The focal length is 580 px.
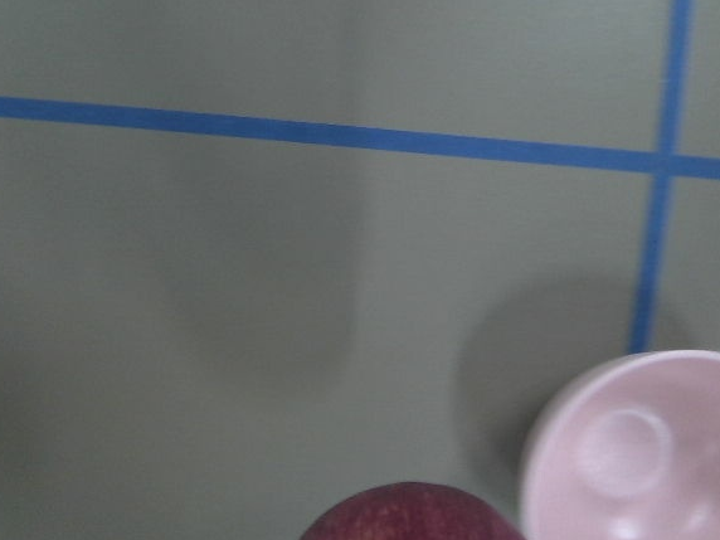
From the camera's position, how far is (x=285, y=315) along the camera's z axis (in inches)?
11.19

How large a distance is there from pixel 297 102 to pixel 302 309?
3.92 inches

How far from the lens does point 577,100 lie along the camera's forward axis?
0.912 feet

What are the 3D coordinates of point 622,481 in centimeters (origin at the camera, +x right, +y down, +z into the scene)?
(12.5, 10.0, 27.5)

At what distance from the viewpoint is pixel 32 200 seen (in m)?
0.286

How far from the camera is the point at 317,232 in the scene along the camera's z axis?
0.283 meters

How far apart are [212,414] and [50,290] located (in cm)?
9.9

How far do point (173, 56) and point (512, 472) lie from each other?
0.260m

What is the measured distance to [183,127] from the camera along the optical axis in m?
0.282

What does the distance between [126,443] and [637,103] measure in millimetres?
297

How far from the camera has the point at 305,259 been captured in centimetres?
28.3

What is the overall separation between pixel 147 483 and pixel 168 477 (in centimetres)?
1.1

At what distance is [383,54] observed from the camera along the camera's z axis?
280 mm

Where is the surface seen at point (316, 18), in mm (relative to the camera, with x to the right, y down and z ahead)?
(-21, -120, 280)

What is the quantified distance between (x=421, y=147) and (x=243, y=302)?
114 mm

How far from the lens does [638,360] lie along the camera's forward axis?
0.785 ft

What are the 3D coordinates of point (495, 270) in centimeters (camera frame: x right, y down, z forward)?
(6.5, 0.0, 28.1)

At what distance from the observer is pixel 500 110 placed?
0.915 feet
